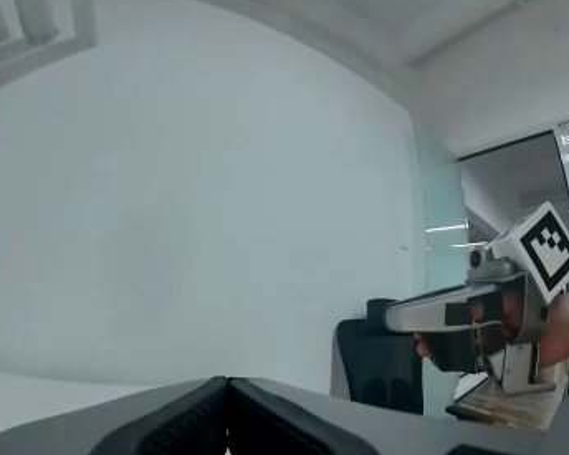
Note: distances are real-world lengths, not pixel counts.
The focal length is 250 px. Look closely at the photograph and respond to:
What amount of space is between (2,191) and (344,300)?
1.436 meters

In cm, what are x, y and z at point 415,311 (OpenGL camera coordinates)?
(12.3, -7.3, -21.7)

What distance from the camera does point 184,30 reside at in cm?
95.0

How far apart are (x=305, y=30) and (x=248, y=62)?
0.989m

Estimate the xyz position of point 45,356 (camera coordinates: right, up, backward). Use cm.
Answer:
(-70.8, -38.6, -47.1)

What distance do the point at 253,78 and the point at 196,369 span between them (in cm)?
126.4

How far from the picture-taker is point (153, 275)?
716 mm

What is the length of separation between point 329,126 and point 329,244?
627 mm

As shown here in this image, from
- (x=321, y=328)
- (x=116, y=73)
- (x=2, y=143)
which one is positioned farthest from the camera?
(x=321, y=328)

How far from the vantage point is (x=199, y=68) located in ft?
3.123

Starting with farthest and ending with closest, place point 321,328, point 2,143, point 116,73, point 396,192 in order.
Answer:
point 396,192
point 321,328
point 116,73
point 2,143

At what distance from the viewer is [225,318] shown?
32.68 inches

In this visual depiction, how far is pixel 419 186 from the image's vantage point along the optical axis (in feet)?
5.783

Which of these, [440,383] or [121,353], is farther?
[440,383]

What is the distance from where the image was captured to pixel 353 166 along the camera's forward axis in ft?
4.463

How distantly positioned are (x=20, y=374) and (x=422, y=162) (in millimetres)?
2527

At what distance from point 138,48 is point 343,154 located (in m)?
1.084

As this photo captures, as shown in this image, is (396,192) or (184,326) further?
(396,192)

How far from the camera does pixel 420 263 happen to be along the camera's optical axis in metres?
1.623

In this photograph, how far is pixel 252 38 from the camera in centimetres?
116.0

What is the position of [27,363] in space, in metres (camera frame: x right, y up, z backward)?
(-0.761, -0.405, -0.431)

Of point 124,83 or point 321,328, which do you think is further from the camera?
point 321,328

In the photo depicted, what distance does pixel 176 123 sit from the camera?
852 millimetres
